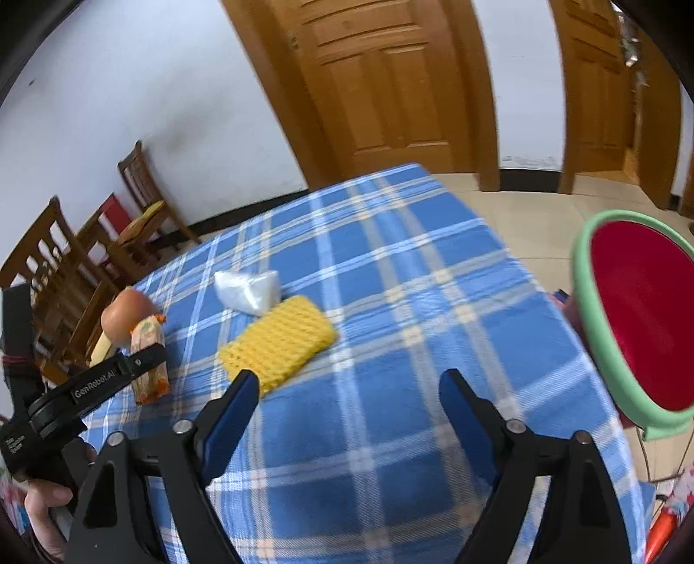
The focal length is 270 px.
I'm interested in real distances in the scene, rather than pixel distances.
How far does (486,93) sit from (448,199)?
0.980 meters

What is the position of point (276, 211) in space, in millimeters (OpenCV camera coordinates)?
(-92, -118, 328)

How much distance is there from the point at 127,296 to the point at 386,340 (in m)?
0.284

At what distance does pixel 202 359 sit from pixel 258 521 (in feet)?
0.474

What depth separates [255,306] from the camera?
0.200 meters

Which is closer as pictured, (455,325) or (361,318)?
(455,325)

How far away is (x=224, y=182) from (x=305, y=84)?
74.2 cm

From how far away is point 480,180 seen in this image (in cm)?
106.5

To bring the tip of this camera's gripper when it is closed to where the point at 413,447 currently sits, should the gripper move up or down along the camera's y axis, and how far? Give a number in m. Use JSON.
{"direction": "down", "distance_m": 0.039}

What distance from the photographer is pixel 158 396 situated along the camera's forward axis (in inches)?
6.48

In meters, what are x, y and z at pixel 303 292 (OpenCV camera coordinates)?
(-0.036, -0.008, 0.218)

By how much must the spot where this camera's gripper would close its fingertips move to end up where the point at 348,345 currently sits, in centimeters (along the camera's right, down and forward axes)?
(0.0, -0.8, 4.4)

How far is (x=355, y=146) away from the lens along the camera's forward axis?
1.294 meters

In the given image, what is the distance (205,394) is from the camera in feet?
0.595

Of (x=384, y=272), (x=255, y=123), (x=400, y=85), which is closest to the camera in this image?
(x=384, y=272)

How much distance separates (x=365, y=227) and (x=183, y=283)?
0.240 m

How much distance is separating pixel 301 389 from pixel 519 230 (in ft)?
3.536

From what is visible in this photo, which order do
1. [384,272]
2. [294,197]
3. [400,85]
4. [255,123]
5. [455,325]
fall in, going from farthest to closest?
[294,197], [255,123], [400,85], [384,272], [455,325]

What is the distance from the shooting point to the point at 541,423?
103 mm

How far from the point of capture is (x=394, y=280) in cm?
19.7

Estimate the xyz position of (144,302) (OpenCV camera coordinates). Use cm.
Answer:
(-23.7, 0.0, 24.5)

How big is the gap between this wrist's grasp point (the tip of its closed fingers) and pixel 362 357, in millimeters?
36

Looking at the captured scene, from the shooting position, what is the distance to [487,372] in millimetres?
133

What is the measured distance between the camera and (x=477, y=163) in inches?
42.11

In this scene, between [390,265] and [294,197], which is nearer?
[390,265]

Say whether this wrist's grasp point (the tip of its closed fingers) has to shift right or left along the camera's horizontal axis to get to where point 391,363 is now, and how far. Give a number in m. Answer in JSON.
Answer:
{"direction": "right", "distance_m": 0.025}

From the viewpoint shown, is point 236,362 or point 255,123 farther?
point 255,123
